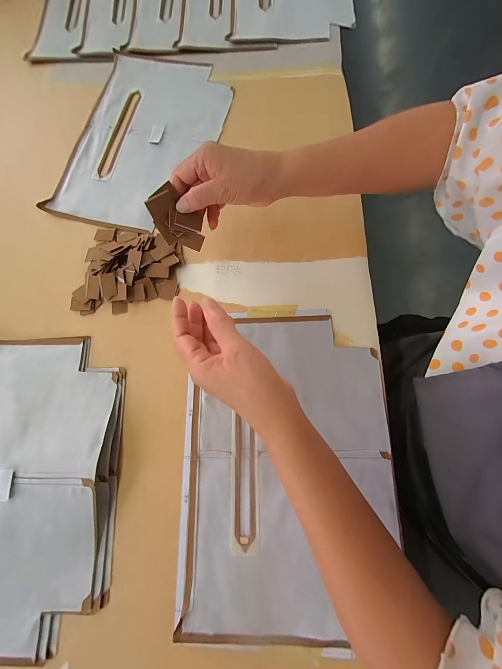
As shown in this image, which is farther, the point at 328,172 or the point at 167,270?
the point at 167,270

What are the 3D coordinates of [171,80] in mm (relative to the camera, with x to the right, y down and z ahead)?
(-141, -449, 461)

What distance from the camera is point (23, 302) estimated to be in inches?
15.02

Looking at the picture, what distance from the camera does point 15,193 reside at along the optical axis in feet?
1.339

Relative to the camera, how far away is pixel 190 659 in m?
0.283

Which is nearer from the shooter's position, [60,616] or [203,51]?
[60,616]

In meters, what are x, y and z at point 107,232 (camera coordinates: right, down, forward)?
(-0.221, -0.156, 0.398)

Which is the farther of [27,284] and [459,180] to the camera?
[27,284]

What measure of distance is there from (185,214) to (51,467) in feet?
1.101

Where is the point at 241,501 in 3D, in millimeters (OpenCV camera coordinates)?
(-11, 199, 306)

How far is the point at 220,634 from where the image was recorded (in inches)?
10.62

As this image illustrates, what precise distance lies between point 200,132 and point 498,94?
38.3cm

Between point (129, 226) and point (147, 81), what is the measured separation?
289 mm

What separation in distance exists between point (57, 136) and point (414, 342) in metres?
0.674

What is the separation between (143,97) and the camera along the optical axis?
45.9 cm

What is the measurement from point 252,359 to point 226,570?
9.97 inches

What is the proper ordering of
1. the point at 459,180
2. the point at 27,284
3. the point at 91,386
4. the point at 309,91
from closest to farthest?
the point at 459,180
the point at 91,386
the point at 27,284
the point at 309,91

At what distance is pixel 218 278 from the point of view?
14.83 inches

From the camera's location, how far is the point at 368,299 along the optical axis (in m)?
0.353

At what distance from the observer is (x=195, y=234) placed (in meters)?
0.322

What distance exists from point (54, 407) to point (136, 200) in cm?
32.3

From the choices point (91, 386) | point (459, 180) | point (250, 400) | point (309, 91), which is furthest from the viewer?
point (309, 91)

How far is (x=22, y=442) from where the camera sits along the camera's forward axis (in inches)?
12.18
